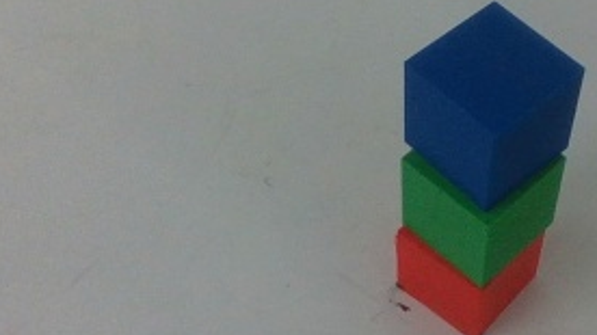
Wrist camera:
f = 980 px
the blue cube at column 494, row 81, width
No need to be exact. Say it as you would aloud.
seven centimetres

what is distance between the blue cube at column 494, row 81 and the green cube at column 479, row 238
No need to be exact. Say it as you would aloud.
seven centimetres

